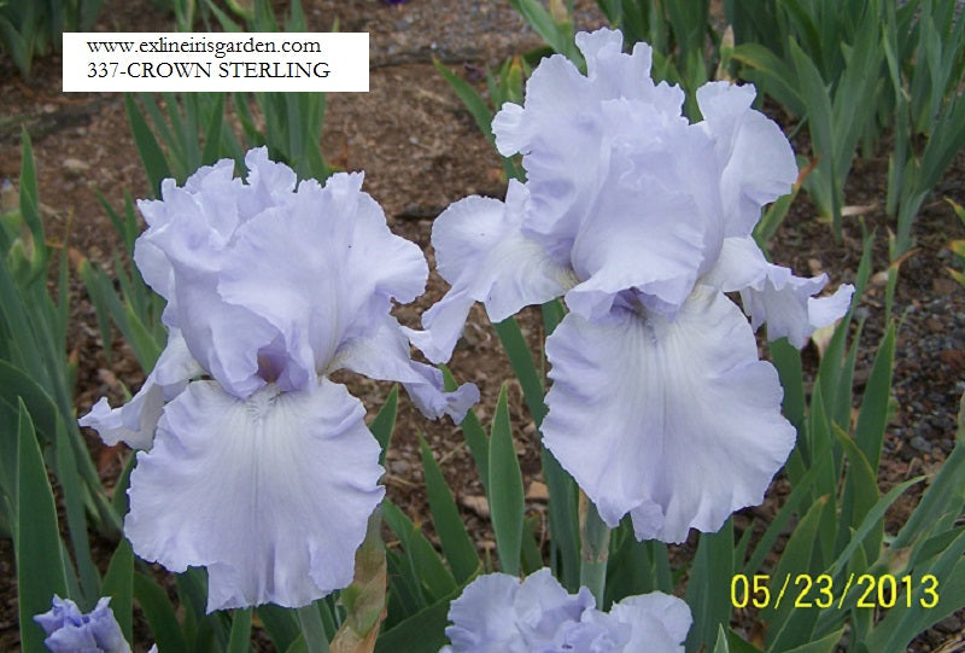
The z-distance from the camera to the iris flower @ (639,283) is 465 mm.
For the iris flower @ (639,283), the width is 130 mm.
In camera coordinates, the green leaf @ (506,490) has a depth of 601 mm.
